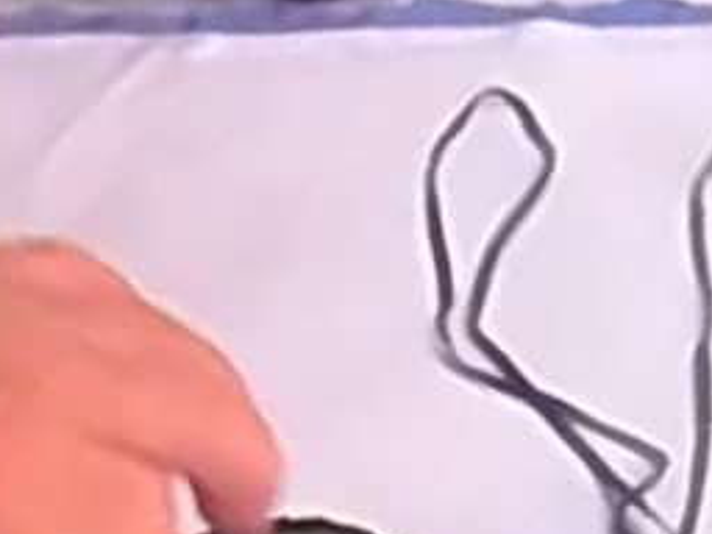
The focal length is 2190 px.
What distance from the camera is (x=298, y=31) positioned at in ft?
4.915

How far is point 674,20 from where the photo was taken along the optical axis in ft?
4.894

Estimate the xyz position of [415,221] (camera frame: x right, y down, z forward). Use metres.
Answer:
(0.037, -0.029, 1.368)

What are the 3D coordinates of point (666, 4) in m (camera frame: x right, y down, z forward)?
(0.209, -0.178, 1.500)

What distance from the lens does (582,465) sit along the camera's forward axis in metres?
1.149

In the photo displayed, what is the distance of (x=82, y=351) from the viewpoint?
37.9cm

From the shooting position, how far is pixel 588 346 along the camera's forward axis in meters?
1.219

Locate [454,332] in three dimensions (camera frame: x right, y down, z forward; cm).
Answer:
(5.4, 3.6, 121.9)

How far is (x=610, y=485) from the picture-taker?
113.9 centimetres

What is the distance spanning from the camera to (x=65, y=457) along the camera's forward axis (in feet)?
1.176

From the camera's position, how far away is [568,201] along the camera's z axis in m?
1.340

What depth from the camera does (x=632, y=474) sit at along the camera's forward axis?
45.01 inches

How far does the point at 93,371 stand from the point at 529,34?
1123 mm
